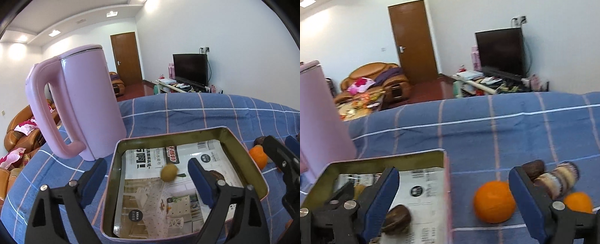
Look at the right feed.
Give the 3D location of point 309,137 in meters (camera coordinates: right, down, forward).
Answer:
(-0.247, 0.027, 0.240)

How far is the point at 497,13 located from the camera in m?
1.611

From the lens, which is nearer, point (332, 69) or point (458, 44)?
point (458, 44)

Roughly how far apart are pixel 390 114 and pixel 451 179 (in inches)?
7.57

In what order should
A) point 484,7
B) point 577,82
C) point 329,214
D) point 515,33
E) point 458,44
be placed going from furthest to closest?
1. point 458,44
2. point 484,7
3. point 515,33
4. point 577,82
5. point 329,214

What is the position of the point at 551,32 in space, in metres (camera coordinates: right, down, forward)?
(0.782, -0.691, 1.098)

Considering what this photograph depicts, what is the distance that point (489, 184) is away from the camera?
179mm

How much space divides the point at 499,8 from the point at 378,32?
118.60 inches

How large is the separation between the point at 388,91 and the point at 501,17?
7.307ft

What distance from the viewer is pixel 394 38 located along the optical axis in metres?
3.661

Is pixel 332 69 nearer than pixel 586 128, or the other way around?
pixel 586 128

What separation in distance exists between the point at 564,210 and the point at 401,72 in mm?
3651

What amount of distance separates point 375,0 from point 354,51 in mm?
1314

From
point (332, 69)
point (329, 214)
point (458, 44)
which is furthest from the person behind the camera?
point (332, 69)

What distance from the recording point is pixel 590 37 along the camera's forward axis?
0.785 meters

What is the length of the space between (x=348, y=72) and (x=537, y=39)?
3.829m

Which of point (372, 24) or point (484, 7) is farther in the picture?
point (372, 24)

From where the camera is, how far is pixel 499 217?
15.4cm

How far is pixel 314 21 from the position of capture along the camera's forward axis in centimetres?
277.8

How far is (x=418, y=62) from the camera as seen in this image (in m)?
4.057

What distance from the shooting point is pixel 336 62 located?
332.7cm

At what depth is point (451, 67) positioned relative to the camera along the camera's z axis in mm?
3528

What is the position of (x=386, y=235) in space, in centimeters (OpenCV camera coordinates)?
(-7.4, 13.1, 16.6)
